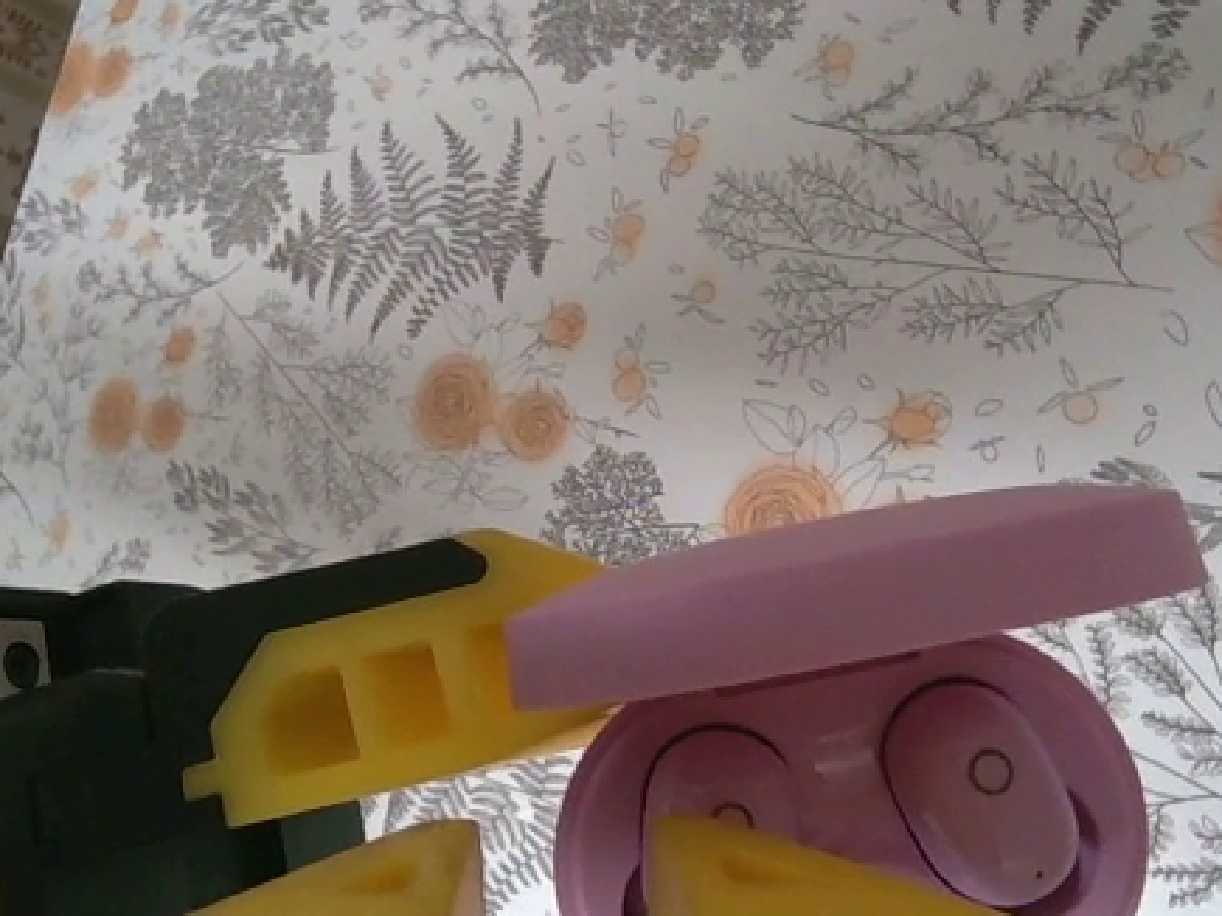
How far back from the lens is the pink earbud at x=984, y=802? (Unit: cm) Maybe 10.4 centimeters.
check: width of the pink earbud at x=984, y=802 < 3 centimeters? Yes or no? Yes
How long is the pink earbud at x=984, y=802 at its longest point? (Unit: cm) Somewhere around 2.2 centimeters.
